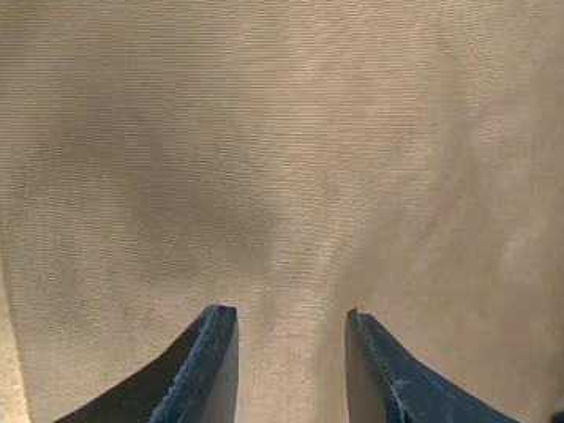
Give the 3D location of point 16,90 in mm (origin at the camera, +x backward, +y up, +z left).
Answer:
(-133, 25, 56)

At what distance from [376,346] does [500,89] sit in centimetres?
10.1

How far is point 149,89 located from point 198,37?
0.02 meters

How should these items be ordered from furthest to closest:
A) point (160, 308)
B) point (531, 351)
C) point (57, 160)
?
point (531, 351) > point (160, 308) > point (57, 160)

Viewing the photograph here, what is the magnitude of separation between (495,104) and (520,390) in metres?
0.12

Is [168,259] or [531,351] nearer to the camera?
[168,259]

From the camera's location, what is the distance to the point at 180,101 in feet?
0.48

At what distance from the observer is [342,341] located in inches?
7.59

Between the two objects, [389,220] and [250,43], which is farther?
[389,220]

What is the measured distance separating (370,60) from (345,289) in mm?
67

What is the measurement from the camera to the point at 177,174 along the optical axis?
153 millimetres

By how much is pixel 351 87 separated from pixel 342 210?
0.112 feet

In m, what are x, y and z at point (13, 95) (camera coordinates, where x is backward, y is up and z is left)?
(-0.133, 0.024, 0.056)

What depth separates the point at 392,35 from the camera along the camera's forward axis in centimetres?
16.1

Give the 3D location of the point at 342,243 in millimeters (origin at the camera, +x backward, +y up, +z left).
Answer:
(-179, -9, -17)

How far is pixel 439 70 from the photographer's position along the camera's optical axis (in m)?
0.17

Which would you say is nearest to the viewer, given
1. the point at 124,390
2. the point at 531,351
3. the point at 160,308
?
the point at 124,390

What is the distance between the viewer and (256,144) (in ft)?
0.52

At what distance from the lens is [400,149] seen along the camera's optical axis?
175 mm

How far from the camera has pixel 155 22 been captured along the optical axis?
0.456 feet

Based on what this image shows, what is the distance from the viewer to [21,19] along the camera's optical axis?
0.424 ft

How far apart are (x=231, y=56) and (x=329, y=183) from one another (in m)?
0.04
